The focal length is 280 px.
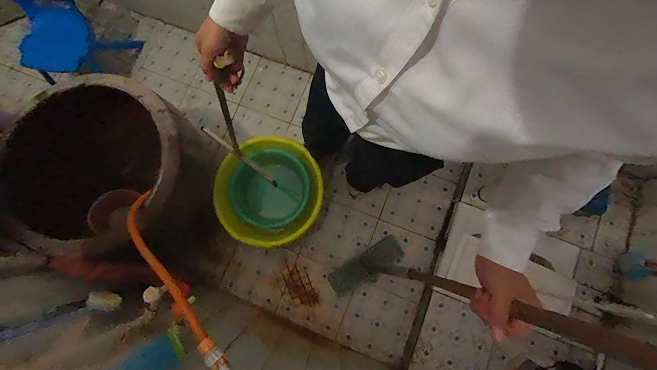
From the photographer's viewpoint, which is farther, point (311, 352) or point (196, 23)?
point (196, 23)

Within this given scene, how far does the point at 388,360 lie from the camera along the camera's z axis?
113.9cm

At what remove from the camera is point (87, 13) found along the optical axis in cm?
140.7

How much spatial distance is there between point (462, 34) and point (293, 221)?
3.605ft

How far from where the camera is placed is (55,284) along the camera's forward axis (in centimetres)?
71.6

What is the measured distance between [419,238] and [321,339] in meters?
0.62

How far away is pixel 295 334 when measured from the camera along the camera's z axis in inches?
46.30

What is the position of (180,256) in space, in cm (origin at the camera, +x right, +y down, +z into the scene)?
(-60.9, 29.3, 113.6)

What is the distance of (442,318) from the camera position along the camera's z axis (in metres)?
1.17

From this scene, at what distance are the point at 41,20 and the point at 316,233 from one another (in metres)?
1.49

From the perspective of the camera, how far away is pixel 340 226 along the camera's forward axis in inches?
51.83

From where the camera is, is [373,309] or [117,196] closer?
[117,196]

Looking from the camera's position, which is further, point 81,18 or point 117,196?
point 81,18

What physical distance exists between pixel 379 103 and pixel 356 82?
28 millimetres

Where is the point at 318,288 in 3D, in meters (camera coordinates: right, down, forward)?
(-0.044, 0.471, 1.264)

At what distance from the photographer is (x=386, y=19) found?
0.659 feet

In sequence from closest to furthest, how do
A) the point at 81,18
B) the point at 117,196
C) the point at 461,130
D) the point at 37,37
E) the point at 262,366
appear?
1. the point at 461,130
2. the point at 117,196
3. the point at 262,366
4. the point at 37,37
5. the point at 81,18

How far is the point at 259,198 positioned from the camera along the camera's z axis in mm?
1326

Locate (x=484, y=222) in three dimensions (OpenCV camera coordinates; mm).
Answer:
(660, 159, 1172)

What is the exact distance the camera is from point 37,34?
118.2cm

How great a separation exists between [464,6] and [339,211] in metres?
1.18

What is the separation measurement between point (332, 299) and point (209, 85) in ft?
4.09

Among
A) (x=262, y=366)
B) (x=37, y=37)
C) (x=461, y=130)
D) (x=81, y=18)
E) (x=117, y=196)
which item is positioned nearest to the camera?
(x=461, y=130)
